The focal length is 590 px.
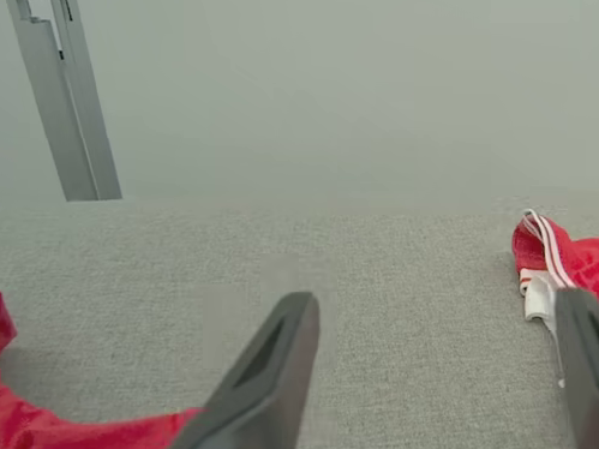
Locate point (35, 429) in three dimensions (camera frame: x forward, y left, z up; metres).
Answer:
(0.245, 0.100, -0.079)

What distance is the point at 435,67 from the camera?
763 millimetres

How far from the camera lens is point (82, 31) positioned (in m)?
0.772

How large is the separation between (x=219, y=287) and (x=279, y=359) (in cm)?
28.7

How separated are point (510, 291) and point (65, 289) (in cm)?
27.0

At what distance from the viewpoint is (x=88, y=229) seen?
18.25 inches

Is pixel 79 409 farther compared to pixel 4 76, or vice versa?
pixel 4 76

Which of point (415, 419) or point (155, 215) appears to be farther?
point (155, 215)

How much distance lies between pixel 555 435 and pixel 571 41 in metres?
0.637

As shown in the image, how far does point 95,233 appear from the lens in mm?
454

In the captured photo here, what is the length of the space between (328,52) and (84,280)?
1.565 ft

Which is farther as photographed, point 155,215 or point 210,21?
point 210,21

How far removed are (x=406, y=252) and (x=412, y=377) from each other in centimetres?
12.7

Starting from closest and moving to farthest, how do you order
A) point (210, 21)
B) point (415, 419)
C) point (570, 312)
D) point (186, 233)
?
point (570, 312) < point (415, 419) < point (186, 233) < point (210, 21)

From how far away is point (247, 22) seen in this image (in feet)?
2.477

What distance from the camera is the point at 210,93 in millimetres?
796

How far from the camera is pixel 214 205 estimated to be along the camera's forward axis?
500 mm

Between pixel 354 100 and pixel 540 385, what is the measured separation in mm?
567

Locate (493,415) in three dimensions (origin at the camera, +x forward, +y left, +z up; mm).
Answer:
(264, -90, -90)

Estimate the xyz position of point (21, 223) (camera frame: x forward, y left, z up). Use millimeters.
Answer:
(477, 200, -1)

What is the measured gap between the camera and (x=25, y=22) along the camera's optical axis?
0.770 metres

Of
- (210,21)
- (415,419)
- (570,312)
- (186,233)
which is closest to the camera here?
(570,312)

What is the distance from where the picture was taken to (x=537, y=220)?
14.01 inches
